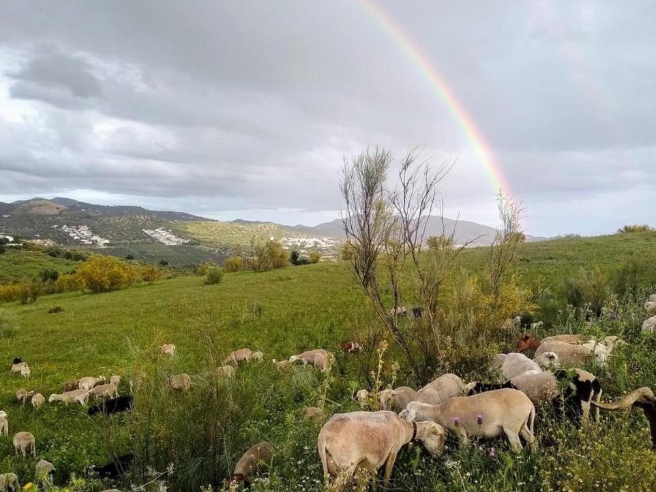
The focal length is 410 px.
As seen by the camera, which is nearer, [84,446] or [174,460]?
[174,460]

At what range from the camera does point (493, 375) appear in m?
6.77

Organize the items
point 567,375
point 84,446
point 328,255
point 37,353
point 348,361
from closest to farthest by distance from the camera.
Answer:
1. point 567,375
2. point 84,446
3. point 348,361
4. point 37,353
5. point 328,255

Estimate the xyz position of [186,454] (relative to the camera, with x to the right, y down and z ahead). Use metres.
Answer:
(-1.69, 2.50, 4.93)

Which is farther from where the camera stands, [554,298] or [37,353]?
[37,353]

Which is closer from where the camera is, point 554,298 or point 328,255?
point 554,298

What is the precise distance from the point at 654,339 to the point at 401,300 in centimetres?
1132

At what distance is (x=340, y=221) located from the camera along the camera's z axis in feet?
28.5

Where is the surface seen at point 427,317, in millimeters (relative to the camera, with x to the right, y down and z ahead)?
(2060, 1490, 8443)

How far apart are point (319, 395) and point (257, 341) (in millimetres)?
8874

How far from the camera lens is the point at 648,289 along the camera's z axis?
41.3 feet

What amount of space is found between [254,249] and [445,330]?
134 feet

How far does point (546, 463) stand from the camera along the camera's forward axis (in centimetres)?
367

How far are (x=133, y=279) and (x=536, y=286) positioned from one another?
37.8 metres

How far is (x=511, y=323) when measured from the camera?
1001 centimetres

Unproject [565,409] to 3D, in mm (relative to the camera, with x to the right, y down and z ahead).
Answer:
(2742, 1890, 4637)

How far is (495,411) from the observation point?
4.29m

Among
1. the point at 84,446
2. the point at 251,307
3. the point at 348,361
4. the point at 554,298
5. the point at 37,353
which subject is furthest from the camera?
the point at 251,307

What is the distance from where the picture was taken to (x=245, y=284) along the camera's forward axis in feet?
105

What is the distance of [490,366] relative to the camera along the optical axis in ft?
23.7

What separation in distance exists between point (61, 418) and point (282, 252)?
127ft

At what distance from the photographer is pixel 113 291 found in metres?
37.5

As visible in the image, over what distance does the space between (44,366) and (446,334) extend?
44.6 ft
